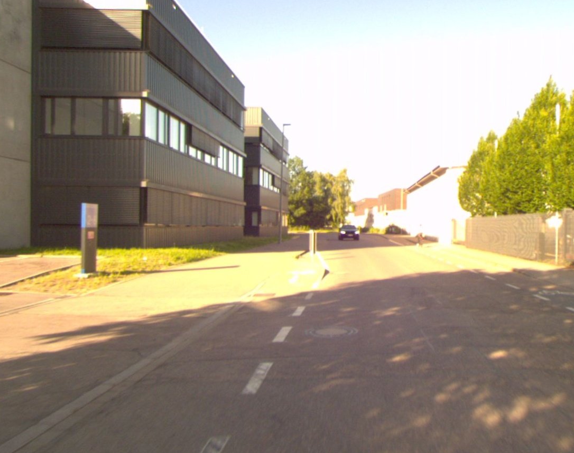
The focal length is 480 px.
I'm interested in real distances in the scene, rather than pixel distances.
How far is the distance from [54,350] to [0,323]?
248 cm

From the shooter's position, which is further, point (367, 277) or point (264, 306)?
point (367, 277)

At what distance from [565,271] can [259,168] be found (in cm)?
3047

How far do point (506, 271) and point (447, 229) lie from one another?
74.1 ft

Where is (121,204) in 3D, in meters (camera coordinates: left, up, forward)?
(6.23, 0.87, 20.45)

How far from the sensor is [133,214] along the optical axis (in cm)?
2044

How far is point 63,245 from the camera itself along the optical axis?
2093 cm

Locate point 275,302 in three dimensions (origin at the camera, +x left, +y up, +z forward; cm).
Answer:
(14, -172, 1109)

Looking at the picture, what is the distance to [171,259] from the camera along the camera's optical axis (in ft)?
59.9

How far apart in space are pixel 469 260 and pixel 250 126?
25.9 metres

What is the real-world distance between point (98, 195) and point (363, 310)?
14393mm

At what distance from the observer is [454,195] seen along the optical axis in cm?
3852

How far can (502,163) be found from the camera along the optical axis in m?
21.3

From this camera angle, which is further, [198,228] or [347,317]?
[198,228]

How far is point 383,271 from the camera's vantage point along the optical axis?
16.6 metres

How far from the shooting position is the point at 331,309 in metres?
9.74

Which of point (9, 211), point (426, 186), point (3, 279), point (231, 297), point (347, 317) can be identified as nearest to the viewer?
point (347, 317)

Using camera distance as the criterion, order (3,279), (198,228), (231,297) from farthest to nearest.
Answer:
(198,228) → (3,279) → (231,297)

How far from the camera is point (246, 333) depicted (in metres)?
8.00

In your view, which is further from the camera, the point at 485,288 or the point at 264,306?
the point at 485,288

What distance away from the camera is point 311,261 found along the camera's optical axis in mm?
21874

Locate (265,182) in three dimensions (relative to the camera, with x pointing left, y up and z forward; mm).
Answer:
(1461, 3878, 44196)

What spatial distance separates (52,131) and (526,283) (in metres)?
18.7
